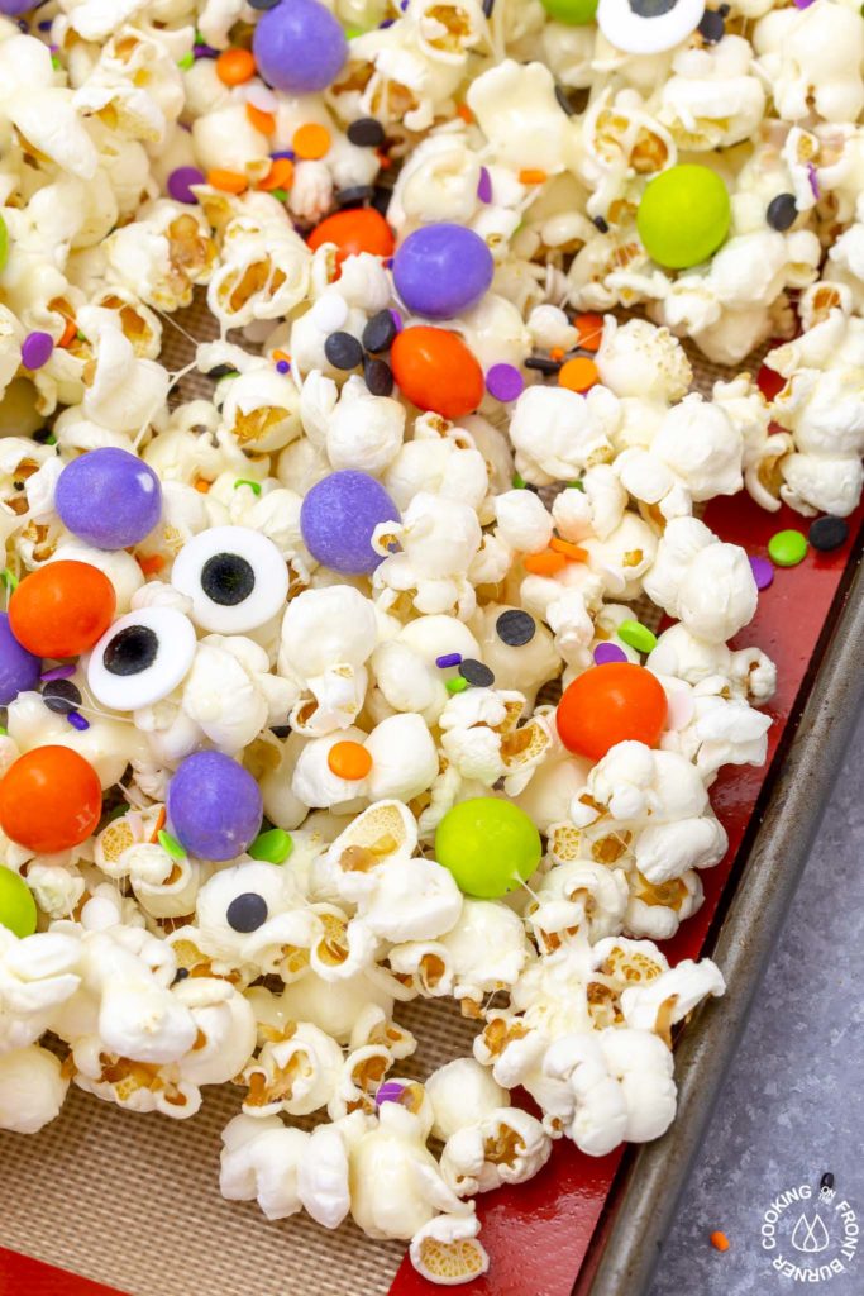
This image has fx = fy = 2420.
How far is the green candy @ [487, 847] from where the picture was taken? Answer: 292 mm
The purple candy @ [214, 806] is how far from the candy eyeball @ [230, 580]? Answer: 31 mm
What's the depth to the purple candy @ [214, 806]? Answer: 290 mm
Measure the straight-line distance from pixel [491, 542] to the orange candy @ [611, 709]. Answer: 30 mm
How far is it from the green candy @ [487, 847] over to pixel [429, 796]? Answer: 14 mm
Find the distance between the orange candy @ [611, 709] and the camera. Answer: 295 mm
